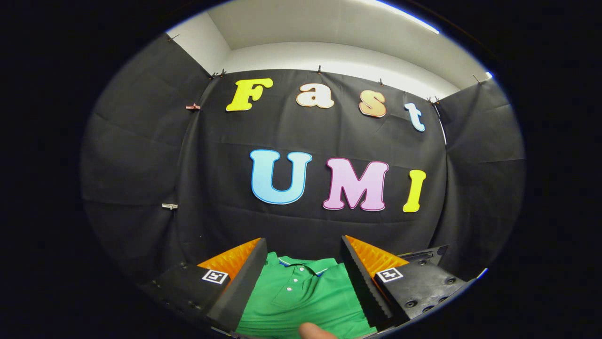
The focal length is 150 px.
Estimate depth: the point at (222, 92).
(A) 420 mm
(B) 902 mm
(B) 902 mm
How far does the point at (399, 109) lie from the point of view of this shot?
(A) 511 mm
(B) 286 mm
(C) 1630 mm
(D) 913 mm
(D) 913 mm
How far is the point at (261, 197) from me, looking through this camera?
(A) 375 mm
(B) 786 mm
(C) 179 mm
(D) 86 mm
(B) 786 mm
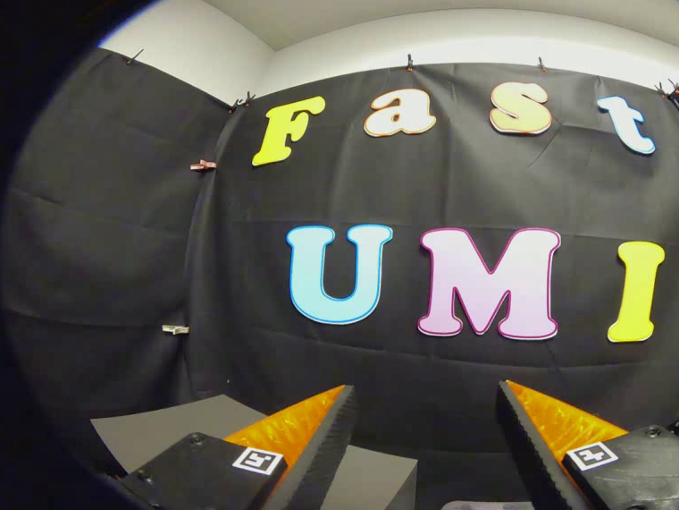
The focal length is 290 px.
Estimate depth: the black cloth wall at pixel (472, 187).
(A) 249 mm
(B) 610 mm
(C) 390 mm
(B) 610 mm
How far does the point at (203, 354) lie from the point of view of this shot?
(A) 521 mm
(B) 936 mm
(B) 936 mm
How far is the point at (386, 141) from me, looking through this camera?
(A) 747 mm
(B) 280 mm
(C) 457 mm
(A) 747 mm
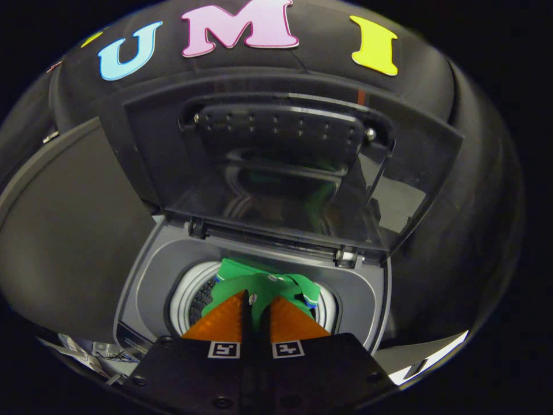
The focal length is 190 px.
Estimate depth: the top-loading washing machine at pixel (143, 289).
(A) 116 mm
(B) 195 mm
(B) 195 mm
How far does the point at (209, 140) lie from the point of view of this shot?
(A) 113 mm
(B) 199 mm
(C) 64 mm
(B) 199 mm
How far is the point at (245, 201) from me, looking through this camera?
(A) 779 mm
(B) 454 mm
(C) 265 mm
(D) 1336 mm
(C) 265 mm
